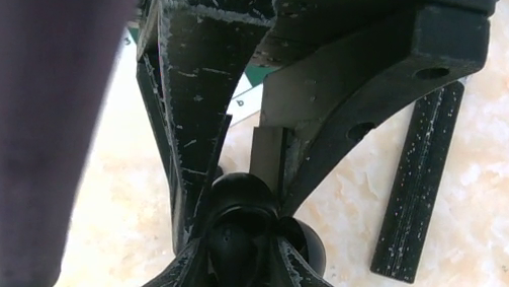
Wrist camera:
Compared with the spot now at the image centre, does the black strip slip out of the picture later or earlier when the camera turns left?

earlier

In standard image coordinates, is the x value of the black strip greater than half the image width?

yes

